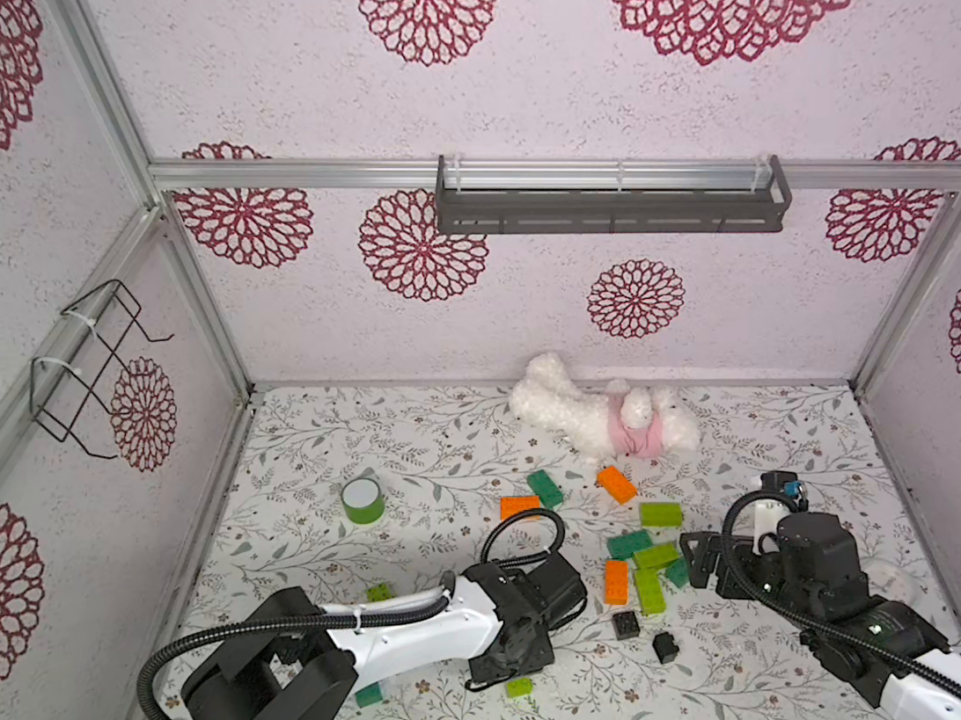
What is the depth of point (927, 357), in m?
1.10
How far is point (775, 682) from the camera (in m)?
0.89
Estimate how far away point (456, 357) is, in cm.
124.2
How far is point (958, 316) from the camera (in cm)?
102.4
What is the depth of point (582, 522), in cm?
104.5
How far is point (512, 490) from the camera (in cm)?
108.5
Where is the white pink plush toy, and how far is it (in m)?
(616, 420), 1.047 m
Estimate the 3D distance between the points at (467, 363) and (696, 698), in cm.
70.9
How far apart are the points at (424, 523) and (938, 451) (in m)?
0.85
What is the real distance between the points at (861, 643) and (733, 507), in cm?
17.1
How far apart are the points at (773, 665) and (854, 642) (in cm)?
37.7
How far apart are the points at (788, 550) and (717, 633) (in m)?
0.35
